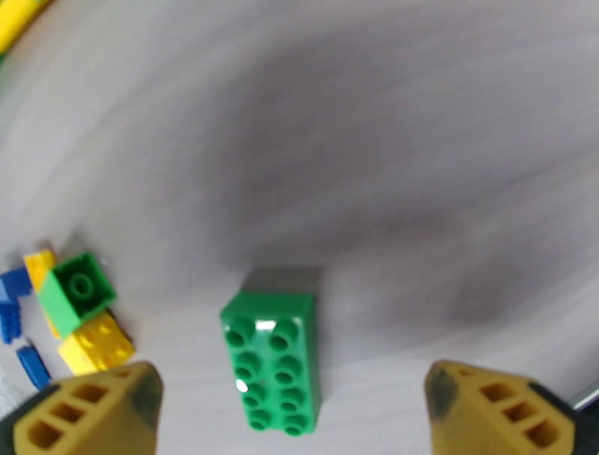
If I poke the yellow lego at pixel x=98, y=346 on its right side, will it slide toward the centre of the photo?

No

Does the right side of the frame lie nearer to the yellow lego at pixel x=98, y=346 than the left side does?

No

